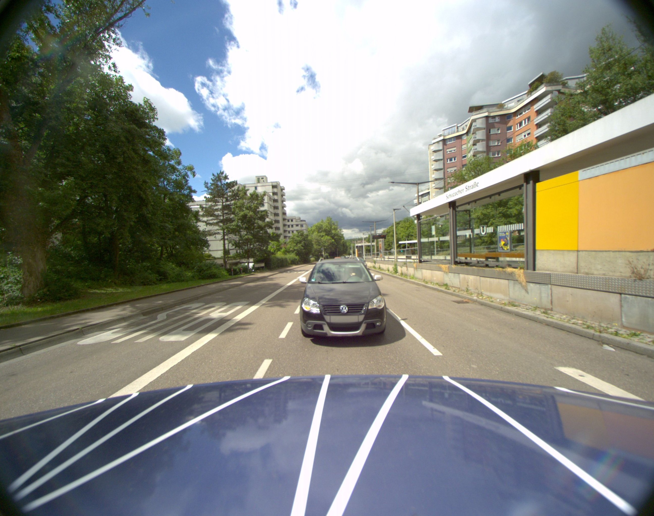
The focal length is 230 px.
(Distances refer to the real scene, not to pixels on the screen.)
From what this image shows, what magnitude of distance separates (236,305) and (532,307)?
8836 millimetres

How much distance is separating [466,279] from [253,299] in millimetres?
8245

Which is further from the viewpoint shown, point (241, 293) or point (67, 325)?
point (241, 293)

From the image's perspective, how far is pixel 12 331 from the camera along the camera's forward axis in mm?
5339

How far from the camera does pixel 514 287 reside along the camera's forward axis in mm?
6095

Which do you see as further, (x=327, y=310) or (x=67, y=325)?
(x=67, y=325)

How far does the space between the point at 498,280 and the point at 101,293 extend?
672 inches

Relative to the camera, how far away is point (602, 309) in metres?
4.10

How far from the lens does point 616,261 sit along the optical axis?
3.89 metres

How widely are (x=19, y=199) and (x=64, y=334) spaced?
6353 millimetres

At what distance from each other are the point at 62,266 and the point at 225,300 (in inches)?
442

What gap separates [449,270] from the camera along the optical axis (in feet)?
30.9

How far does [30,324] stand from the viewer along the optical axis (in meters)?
5.80

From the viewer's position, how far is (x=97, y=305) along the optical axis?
8.04 m

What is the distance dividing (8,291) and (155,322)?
23.8 ft

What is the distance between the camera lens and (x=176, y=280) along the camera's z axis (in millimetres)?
18195

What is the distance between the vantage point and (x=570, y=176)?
18.3 ft

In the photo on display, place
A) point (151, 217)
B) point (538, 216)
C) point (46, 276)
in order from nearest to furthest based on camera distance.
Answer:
point (538, 216) < point (46, 276) < point (151, 217)

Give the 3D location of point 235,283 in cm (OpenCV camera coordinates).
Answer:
(-621, 152, 1532)

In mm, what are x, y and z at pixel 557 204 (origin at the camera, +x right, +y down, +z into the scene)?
(4843, -1181, 4849)

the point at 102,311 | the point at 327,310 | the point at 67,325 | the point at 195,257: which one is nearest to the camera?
the point at 327,310

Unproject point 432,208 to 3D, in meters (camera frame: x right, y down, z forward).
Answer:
(4.72, -2.36, 10.42)

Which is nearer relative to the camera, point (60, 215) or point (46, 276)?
point (60, 215)
